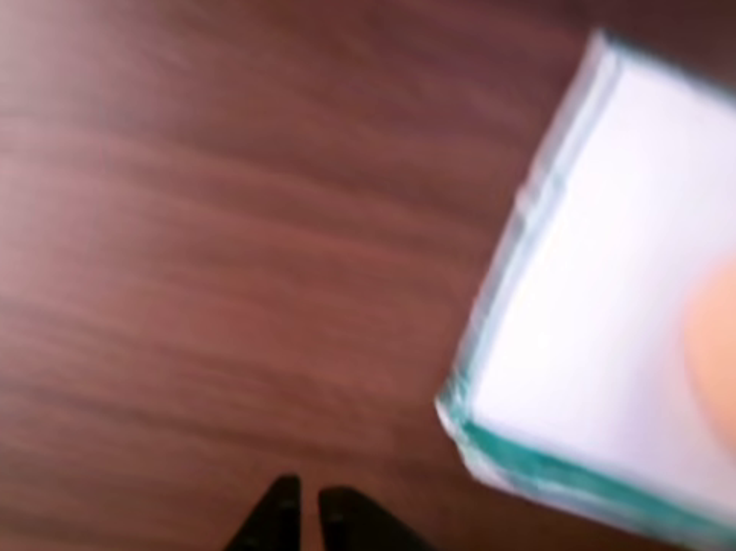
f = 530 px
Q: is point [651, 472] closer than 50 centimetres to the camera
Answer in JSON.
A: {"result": true}
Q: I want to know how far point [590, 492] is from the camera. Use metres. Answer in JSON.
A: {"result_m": 0.249}
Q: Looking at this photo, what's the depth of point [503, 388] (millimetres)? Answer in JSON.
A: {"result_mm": 243}
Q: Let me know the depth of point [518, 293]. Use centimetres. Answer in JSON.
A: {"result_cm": 24.1}
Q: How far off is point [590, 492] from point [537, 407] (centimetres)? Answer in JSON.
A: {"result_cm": 4.9}
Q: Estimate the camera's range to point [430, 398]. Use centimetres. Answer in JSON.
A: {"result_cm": 24.2}
